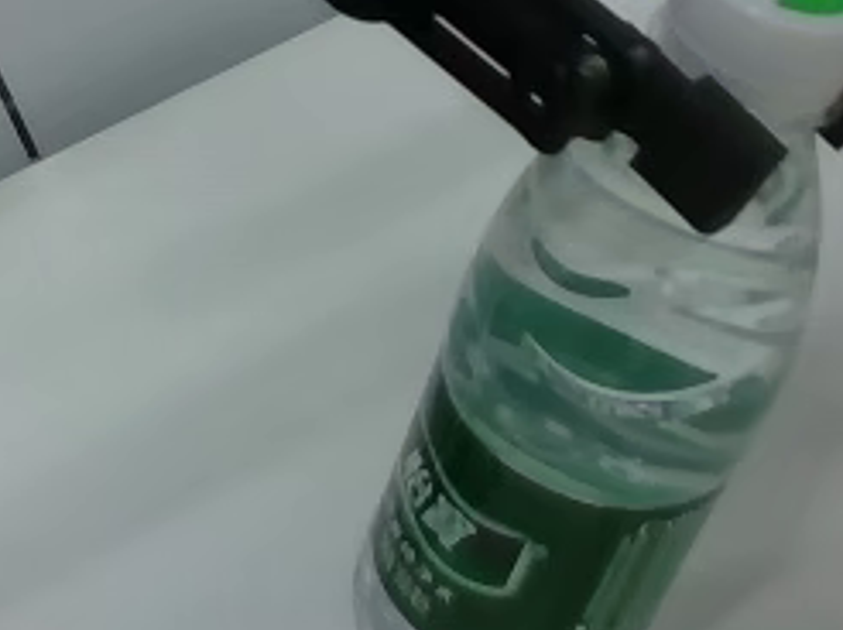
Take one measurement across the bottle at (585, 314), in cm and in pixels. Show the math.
True size ≈ 5.8 cm
Edge pixels: (477, 260), (768, 406)
Size in pixels = √((768 - 477)² + (406 - 260)²) = 326 px
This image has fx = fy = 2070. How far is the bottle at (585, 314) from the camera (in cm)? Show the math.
Depth = focal length · true size / size in pixels = 2070 · 5.8 / 326 = 36.8 cm
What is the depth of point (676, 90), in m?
0.336
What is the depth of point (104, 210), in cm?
78.2
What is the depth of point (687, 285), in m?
0.357
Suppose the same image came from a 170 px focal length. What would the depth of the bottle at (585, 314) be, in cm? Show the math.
Depth = focal length · true size / size in pixels = 170 · 5.8 / 326 = 3.0 cm
